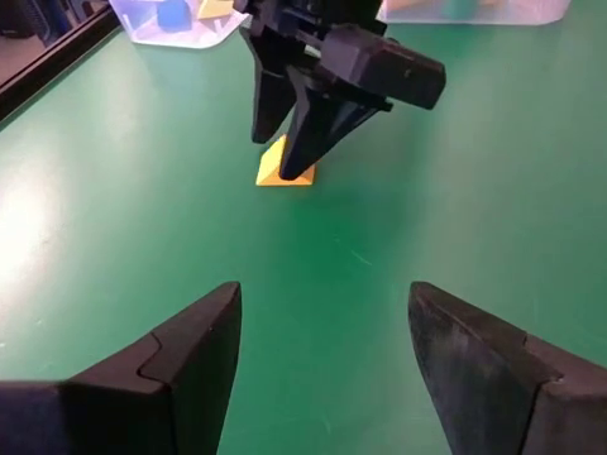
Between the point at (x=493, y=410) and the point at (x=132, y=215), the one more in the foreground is the point at (x=493, y=410).
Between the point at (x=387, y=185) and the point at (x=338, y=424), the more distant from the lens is the point at (x=387, y=185).
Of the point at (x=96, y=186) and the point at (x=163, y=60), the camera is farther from the point at (x=163, y=60).
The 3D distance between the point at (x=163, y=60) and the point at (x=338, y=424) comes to 15.8 in.
